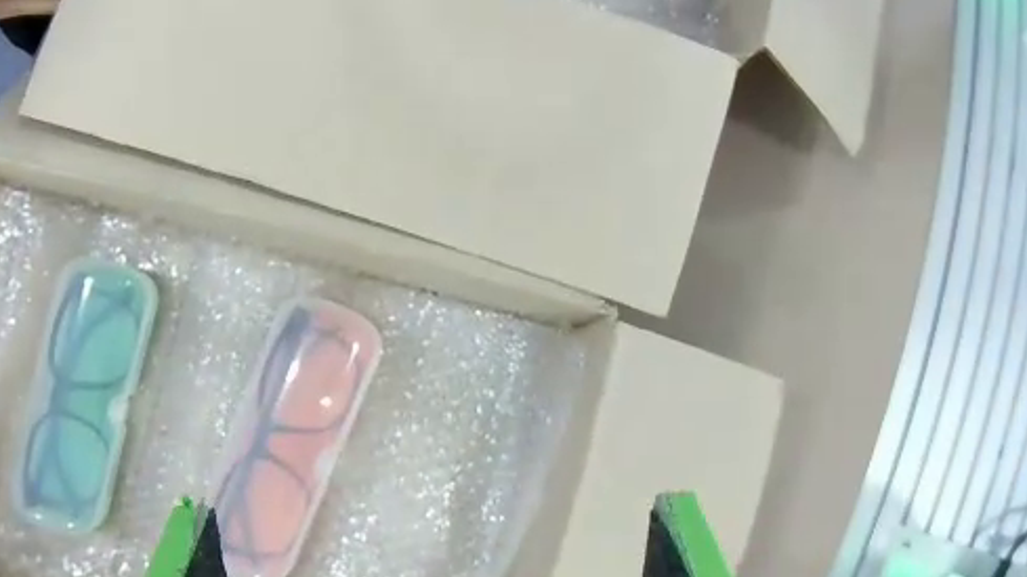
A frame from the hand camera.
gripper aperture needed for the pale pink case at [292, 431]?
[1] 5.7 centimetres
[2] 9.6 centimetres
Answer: 1
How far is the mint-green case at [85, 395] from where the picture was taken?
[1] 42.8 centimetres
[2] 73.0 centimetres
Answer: 1
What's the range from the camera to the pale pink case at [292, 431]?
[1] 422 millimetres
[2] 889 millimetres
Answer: 1
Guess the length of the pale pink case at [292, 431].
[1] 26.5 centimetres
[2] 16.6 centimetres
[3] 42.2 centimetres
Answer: 2
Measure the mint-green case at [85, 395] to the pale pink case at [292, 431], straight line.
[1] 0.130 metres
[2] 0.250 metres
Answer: 1
